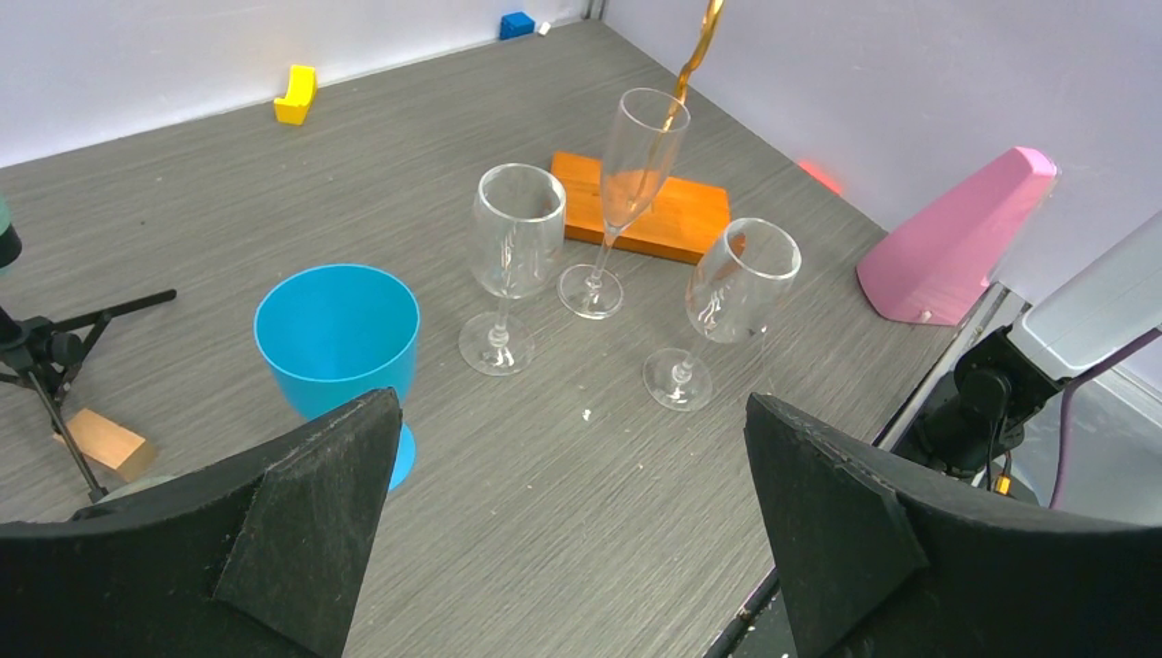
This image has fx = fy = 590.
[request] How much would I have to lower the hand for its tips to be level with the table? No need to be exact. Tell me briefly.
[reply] The tips are 313 mm up.
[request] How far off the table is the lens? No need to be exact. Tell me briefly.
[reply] The camera is at 442 mm.
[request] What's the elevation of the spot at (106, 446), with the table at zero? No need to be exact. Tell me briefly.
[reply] It's 26 mm up.
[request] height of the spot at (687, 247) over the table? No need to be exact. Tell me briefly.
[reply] It's 21 mm up.
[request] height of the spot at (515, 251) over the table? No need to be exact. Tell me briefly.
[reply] Its height is 152 mm.
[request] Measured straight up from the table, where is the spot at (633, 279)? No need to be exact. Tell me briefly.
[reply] Its height is 0 mm.
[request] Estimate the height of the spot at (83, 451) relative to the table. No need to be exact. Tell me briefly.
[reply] Its height is 24 mm.
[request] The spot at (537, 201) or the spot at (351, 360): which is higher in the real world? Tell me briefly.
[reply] It's the spot at (537, 201).
